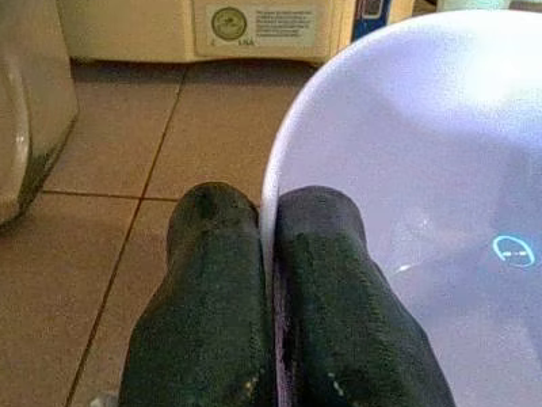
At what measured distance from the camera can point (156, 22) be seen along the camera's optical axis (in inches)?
11.56

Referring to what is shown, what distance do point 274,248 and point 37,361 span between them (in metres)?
0.140

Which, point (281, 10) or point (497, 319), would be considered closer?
point (497, 319)

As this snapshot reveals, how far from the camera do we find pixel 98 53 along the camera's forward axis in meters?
0.308

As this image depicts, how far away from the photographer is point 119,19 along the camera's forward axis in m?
0.293

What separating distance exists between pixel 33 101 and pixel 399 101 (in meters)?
0.162

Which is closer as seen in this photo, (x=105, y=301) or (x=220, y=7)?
(x=105, y=301)

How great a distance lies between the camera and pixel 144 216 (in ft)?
0.801

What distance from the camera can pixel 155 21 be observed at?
293 mm

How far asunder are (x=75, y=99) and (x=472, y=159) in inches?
7.72

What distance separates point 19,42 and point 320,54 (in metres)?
0.162

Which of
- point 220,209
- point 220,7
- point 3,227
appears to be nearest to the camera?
point 220,209

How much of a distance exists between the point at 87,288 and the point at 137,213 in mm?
46

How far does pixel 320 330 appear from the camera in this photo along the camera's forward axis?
0.206 feet

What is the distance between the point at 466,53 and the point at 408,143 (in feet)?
0.084

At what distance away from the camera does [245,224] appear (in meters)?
0.085

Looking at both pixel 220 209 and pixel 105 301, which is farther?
pixel 105 301

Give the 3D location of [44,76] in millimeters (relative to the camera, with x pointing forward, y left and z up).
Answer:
(233, 101, 56)

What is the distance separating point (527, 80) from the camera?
0.472 ft

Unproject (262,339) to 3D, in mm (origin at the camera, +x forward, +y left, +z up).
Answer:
(62, 1, -15)

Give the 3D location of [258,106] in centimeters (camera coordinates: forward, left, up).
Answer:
(31.3, 0.8, 5.5)

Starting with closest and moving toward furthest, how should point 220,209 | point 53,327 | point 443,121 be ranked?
point 220,209
point 443,121
point 53,327

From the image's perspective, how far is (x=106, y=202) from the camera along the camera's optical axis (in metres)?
0.249
